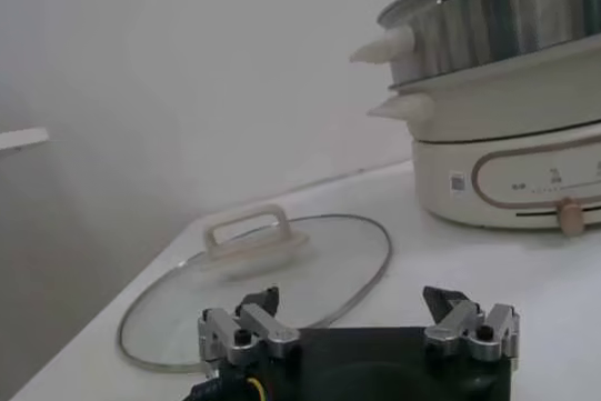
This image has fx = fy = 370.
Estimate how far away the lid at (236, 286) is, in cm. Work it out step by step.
Real size ≈ 29.2 cm
Edge pixels: (119, 328), (387, 233)
Size in the image = √((387 − 119)² + (328 − 233)²) = 284 px
Distance from the camera = focal length × real size ÷ size in the image = 370 × 29.2 ÷ 284 = 38.0 cm
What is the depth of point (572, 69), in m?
0.256
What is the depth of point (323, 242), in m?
0.433
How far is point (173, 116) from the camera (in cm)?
68.8
